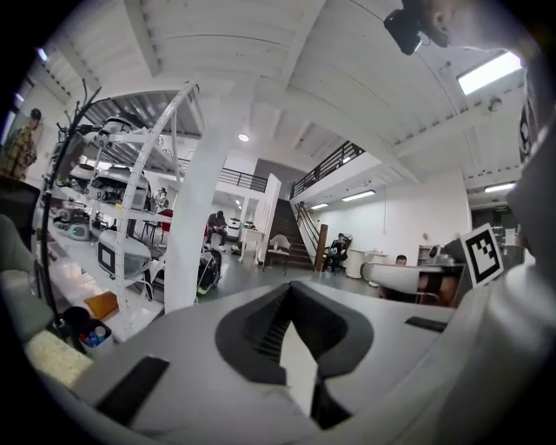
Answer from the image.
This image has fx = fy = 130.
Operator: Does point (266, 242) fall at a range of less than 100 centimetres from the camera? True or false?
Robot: false
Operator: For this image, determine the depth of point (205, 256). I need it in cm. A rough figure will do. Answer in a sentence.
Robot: Relative to the camera, point (205, 256) sits at a depth of 128 centimetres.
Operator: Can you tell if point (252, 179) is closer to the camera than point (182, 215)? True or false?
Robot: false
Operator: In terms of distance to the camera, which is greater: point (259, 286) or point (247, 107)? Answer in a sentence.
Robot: Of the two, point (259, 286) and point (247, 107), the farther is point (259, 286).
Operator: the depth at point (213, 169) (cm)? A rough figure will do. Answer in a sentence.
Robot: Point (213, 169) lies at roughly 95 centimetres from the camera.
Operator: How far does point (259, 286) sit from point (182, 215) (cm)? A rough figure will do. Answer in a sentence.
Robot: From point (182, 215) to point (259, 286) it is 133 centimetres.
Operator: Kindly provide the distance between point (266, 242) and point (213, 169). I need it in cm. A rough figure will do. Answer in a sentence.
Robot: Measured in 3D, the distance from point (266, 242) to point (213, 169) is 207 centimetres.
